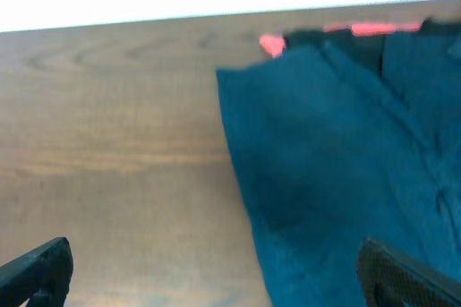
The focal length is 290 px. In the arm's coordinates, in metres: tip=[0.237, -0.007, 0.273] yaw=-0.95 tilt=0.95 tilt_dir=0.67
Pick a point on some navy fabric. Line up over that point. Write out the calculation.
Navy fabric: pixel (362, 164)
Spot straight below the gripper: (226, 305)
Offset right in the picture ~ 0.188 m
Offset up in the picture ~ 0.172 m
Picture right, in the arm's axes = (cos(yaw), sin(yaw)) = (cos(-0.95), sin(-0.95)) = (0.582, -0.813)
Picture up, in the arm's axes = (-sin(yaw), cos(yaw)) = (0.813, 0.582)
Move = offset right * picture right + offset up * picture up = 0.188 * (0.582, -0.813) + 0.172 * (0.813, 0.582) = (0.249, -0.053) m
Goal = tip + move = (0.237, -0.007) + (0.249, -0.053) = (0.486, -0.060) m
Length of the move = sqrt(0.249**2 + (-0.053)**2) = 0.255 m
Already lined up (within 0.02 m)? 0.255 >= 0.02, so no
